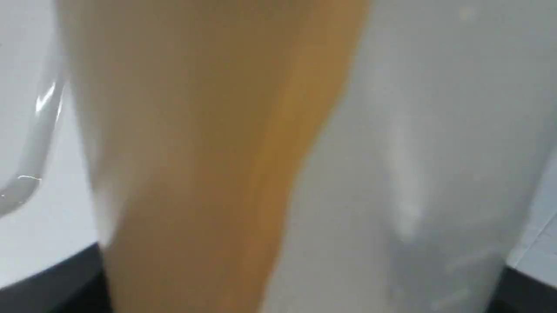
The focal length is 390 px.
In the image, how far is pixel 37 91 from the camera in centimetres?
28.7

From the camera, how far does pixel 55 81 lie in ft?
0.98

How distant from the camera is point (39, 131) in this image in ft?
1.01
